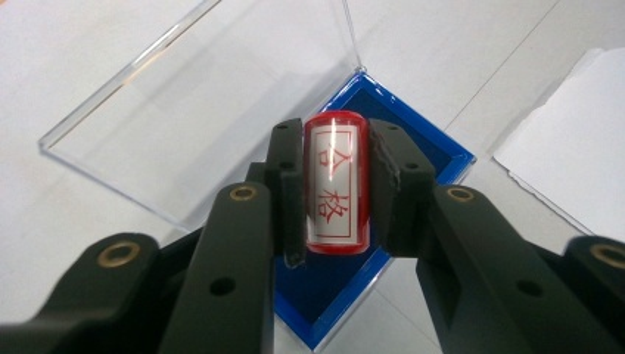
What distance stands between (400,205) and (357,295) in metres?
0.09

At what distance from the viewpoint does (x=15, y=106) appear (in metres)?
0.21

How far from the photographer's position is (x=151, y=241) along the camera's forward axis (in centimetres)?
6.6

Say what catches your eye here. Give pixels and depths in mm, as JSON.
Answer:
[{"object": "white table", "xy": [472, 44], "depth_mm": 209}]

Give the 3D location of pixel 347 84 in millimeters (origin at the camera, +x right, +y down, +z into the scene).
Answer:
(21, -53, 185)

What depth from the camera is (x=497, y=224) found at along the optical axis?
2.73 inches

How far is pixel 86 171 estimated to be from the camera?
0.20m

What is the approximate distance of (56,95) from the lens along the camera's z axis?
0.694 ft

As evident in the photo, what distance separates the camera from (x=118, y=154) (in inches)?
7.79

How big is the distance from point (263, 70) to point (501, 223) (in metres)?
0.18

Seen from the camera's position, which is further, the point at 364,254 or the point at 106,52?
the point at 106,52

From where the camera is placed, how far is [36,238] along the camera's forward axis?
0.19 meters

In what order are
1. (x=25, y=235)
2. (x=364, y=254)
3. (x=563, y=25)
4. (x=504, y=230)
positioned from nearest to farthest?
(x=504, y=230) → (x=364, y=254) → (x=25, y=235) → (x=563, y=25)

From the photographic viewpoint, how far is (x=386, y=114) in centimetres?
18.4

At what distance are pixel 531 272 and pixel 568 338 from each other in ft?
0.04

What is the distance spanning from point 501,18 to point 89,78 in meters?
0.28

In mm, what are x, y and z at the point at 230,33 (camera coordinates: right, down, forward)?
(-55, -98, 218)

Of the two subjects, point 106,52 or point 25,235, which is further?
point 106,52
